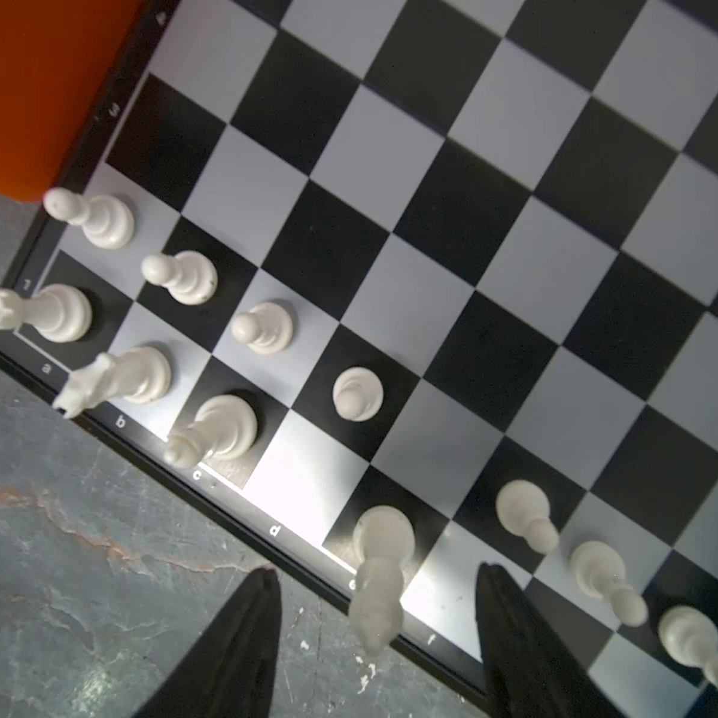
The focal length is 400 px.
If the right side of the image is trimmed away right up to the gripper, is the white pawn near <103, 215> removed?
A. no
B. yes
A
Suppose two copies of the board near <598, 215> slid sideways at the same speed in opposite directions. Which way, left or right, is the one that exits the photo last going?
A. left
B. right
A
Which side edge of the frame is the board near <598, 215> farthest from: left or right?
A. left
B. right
A
